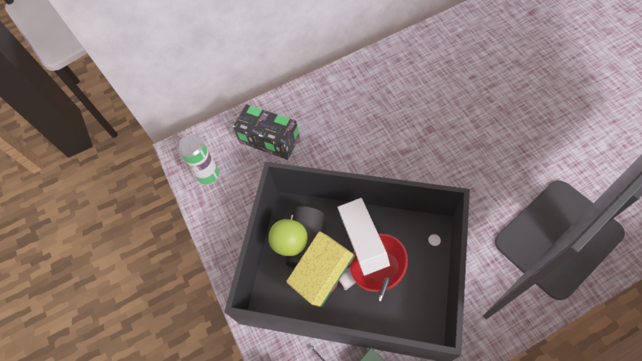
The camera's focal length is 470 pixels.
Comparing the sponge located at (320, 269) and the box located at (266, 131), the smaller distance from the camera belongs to the sponge.
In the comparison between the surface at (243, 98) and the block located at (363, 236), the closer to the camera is the block located at (363, 236).
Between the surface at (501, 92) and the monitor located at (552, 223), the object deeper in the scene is the surface at (501, 92).
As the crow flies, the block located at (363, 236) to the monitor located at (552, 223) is 41 cm.
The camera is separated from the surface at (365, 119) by 111 cm.
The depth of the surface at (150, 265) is 171 cm.
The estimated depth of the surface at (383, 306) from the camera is 91 cm.
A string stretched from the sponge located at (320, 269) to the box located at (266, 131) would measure 35 cm.
